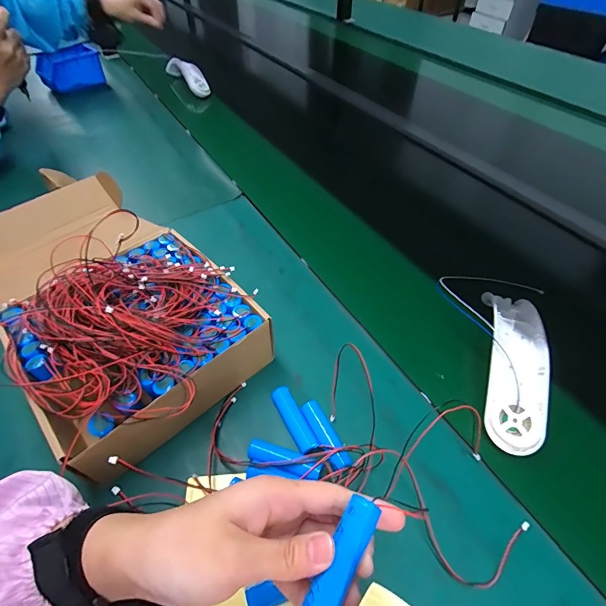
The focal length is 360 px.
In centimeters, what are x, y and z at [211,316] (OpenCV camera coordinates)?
(-8.8, 1.3, 35.1)

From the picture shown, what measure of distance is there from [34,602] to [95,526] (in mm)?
52

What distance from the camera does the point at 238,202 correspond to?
1.923 feet

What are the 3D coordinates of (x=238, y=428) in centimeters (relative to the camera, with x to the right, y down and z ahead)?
(-6.3, 12.4, 35.6)

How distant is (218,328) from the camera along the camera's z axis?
342 millimetres

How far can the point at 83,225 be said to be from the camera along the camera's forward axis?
0.55 meters

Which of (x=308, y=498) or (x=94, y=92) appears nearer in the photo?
(x=308, y=498)

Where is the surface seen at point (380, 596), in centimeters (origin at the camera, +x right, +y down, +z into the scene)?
(3.7, 14.0, 17.3)

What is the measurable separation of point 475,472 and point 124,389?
0.31 metres

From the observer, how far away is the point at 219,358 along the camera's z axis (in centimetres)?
32.8

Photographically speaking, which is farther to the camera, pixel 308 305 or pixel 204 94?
pixel 204 94

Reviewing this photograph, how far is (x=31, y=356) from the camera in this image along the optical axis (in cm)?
32.8

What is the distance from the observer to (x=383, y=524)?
0.21 meters

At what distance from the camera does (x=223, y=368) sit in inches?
13.45

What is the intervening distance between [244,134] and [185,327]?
1.23 metres

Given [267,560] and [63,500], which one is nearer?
[267,560]

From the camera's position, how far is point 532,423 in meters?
0.33

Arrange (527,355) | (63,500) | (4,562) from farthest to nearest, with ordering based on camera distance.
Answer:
1. (527,355)
2. (63,500)
3. (4,562)

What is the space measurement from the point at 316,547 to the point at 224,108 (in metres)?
1.34

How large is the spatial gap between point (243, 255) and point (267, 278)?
0.07 metres

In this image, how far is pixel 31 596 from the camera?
0.21 m

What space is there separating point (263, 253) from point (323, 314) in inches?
5.92

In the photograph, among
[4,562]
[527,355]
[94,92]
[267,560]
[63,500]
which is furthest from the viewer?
[94,92]
